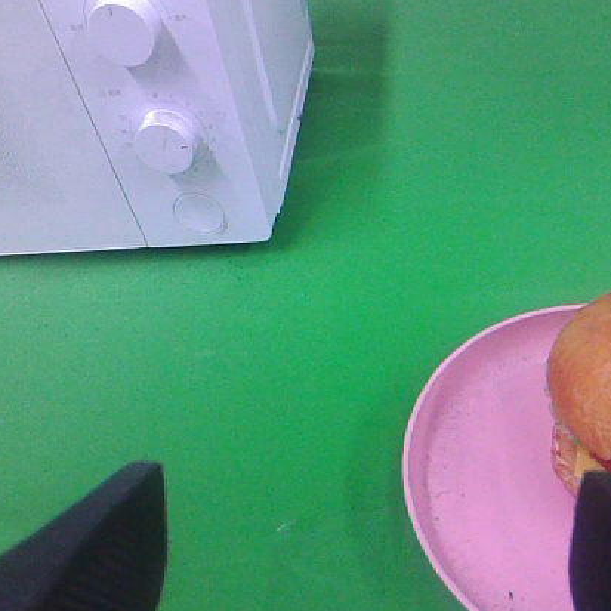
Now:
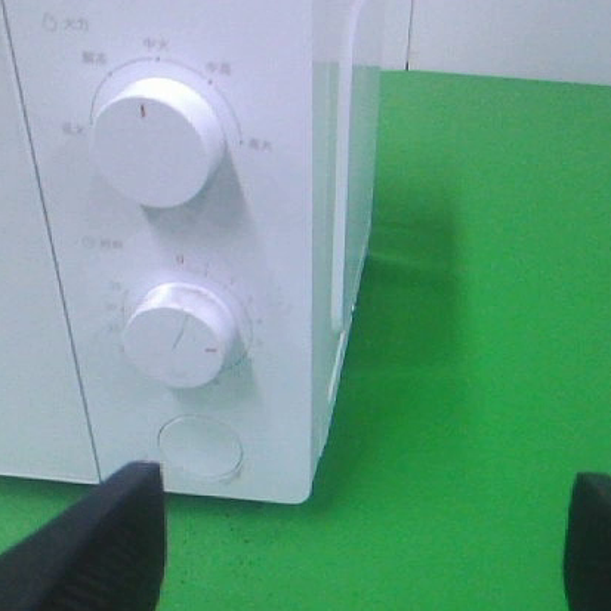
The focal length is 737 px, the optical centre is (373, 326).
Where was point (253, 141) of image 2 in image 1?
[176, 16]
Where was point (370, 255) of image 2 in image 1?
[315, 70]
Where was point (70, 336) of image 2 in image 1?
[105, 153]
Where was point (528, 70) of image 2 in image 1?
out of view
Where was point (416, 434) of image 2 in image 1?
[347, 193]
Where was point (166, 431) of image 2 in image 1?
[177, 205]
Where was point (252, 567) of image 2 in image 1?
[245, 280]
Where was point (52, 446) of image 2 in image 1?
[113, 225]
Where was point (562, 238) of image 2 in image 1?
[473, 28]
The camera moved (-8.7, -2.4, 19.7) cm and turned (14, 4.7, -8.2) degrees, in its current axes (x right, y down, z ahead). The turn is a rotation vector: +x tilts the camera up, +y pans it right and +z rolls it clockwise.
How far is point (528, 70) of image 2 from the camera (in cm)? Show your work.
In image 1: out of view, so can't triangulate
Estimated depth ~ 96.5 cm
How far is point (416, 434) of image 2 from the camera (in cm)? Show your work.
In image 1: (347, 193)
Lens distortion: small
Without the rotation = (347, 193) rotated by (-14, -4.7, 8.2) degrees = (293, 367)
Disparity in x = 293 - 416 = -123 px
Pixels from centre = 293 - 373 = -80 px
Depth = (focal length * move right - pixels from centre * move ahead) / disparity = (737 * (-8.7) - (-80) * 19.7) / (-123) = (-6411.9 - (-1576)) / (-123) = -4835.9 / (-123) = 39.3 cm
